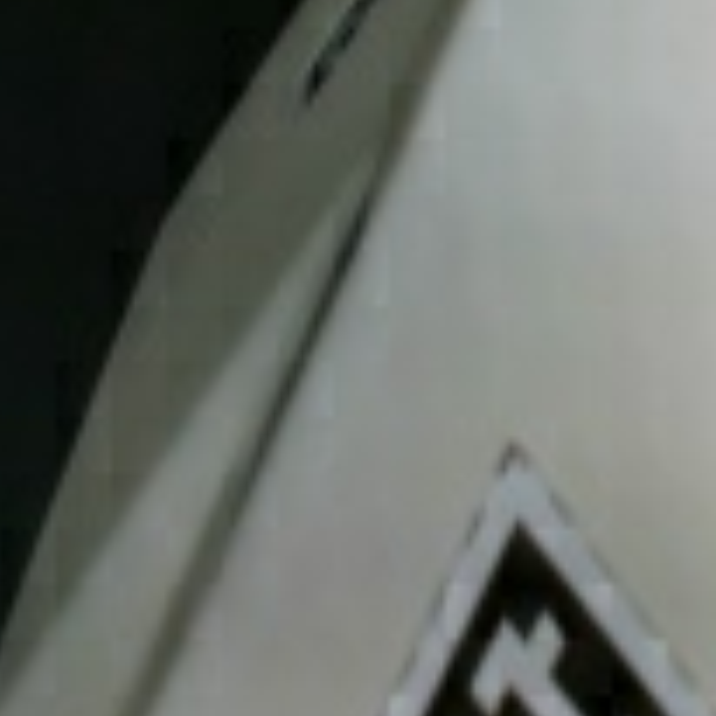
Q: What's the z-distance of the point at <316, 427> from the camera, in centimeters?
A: Its depth is about 9.2 centimeters.
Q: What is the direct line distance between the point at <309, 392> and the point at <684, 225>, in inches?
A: About 1.3 inches apart.
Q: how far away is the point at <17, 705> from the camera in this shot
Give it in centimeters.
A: Approximately 12.7 centimeters.
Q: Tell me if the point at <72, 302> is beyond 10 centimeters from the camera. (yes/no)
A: Yes
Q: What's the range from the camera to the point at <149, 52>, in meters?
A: Around 0.258 meters.
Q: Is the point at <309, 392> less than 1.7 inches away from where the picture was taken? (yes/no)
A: No
